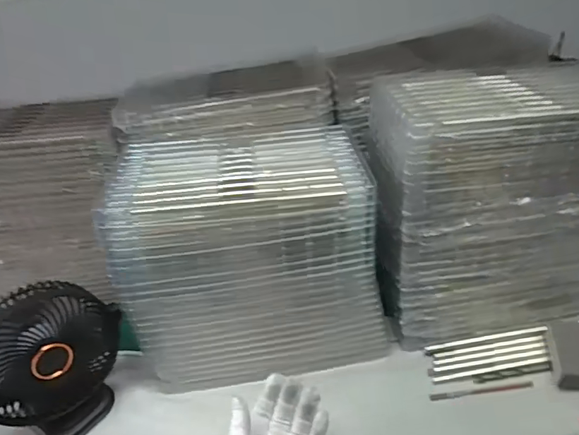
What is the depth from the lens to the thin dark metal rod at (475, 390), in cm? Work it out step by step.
Opposite edges: (429, 398), (533, 384)
Real size across the view ≈ 11.3 cm
Size in the image = √((533 - 429)² + (398 - 384)²) = 105 px
Focal length ≈ 470 px
Depth = focal length · real size / size in the image = 470 · 11.3 / 105 = 50.6 cm
